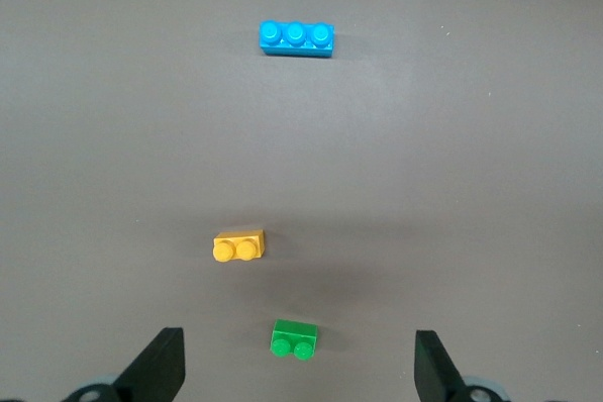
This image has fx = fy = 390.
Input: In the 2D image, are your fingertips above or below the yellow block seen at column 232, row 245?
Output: below
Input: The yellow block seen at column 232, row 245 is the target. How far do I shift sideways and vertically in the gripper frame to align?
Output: 11.7 centimetres to the left, 4.5 centimetres down
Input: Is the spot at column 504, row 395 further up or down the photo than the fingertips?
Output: down
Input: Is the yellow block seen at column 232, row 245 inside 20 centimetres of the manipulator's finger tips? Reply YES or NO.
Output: NO
